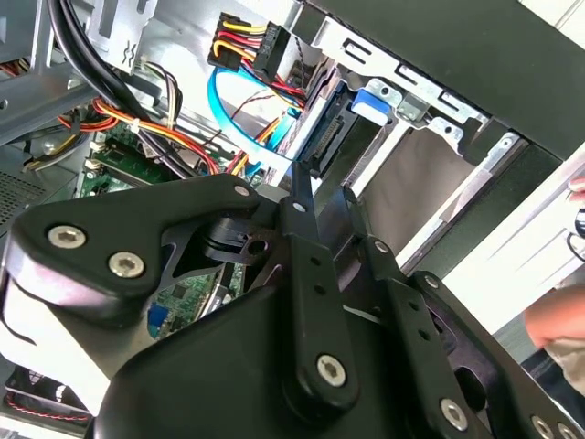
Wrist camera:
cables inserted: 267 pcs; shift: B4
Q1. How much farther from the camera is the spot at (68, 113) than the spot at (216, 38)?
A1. 4.8 inches

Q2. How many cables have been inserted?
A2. 267 pcs

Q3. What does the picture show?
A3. A black robot gripper is held over an open computer case with cables and circuit boards inside.

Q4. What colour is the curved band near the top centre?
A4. The curved band is bright blue.

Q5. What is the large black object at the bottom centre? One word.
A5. Gripper

